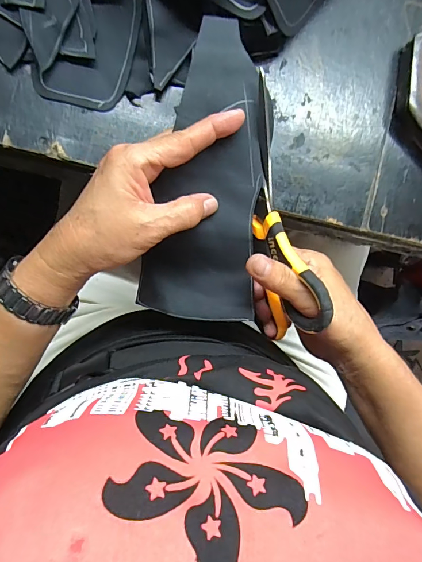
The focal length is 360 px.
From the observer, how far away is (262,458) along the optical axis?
184mm

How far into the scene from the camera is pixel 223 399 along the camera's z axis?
222 millimetres

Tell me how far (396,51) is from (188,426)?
360mm

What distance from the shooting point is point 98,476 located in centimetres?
16.1

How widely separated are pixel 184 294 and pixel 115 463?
14.7cm

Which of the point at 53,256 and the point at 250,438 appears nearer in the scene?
the point at 250,438

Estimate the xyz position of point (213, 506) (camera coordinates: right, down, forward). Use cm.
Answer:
(0.1, 10.3, 16.5)

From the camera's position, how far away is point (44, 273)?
0.239m

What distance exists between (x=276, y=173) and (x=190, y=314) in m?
0.143

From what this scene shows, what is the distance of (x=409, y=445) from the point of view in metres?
0.284

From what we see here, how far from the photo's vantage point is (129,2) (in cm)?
27.1

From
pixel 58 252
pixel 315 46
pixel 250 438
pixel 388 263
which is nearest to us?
pixel 250 438

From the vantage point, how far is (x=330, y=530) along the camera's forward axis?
0.535 ft

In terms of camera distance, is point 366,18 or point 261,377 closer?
point 261,377

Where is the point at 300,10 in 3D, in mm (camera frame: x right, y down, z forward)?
(70, -211, 282)

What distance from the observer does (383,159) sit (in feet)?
1.079

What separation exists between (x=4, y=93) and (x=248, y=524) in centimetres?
32.6

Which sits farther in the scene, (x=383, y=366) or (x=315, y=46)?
(x=315, y=46)

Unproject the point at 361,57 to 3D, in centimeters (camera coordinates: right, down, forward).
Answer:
(13.3, -19.7, 31.9)

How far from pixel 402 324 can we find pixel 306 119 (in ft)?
2.025

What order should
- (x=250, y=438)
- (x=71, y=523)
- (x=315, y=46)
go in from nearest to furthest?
(x=71, y=523) < (x=250, y=438) < (x=315, y=46)

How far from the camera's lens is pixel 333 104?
12.56 inches

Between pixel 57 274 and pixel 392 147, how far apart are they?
0.304 meters
